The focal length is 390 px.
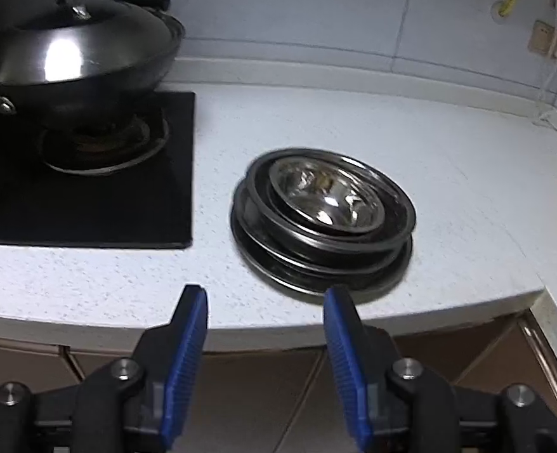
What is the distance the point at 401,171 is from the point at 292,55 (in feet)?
1.15

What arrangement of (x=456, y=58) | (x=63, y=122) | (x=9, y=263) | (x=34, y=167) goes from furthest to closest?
(x=456, y=58) → (x=34, y=167) → (x=63, y=122) → (x=9, y=263)

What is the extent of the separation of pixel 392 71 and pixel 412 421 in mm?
857

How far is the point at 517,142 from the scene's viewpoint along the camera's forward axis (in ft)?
2.49

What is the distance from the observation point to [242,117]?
640 mm

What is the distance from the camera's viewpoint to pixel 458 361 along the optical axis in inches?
21.32

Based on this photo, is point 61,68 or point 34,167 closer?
point 61,68

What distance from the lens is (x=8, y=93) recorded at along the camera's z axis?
33.4 cm

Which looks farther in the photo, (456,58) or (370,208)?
(456,58)

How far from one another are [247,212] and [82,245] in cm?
18.4

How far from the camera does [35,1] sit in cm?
55.6

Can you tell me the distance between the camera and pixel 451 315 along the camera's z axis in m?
0.40

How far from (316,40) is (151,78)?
42.7 cm

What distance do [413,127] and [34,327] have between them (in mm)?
699

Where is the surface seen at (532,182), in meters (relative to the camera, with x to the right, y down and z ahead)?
(0.486, -0.073, 0.628)

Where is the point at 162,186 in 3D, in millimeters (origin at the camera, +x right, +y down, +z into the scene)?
(-145, -49, 471)

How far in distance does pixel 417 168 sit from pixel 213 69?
0.43 metres

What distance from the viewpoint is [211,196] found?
47.7 cm

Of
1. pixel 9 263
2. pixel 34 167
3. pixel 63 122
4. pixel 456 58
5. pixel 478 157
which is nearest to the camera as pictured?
pixel 9 263

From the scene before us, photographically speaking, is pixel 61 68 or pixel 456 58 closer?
pixel 61 68

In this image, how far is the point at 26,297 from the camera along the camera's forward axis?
32.1cm

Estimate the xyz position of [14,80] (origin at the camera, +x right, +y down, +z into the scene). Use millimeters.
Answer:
(-300, -160, 345)

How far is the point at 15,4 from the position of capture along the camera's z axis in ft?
1.79
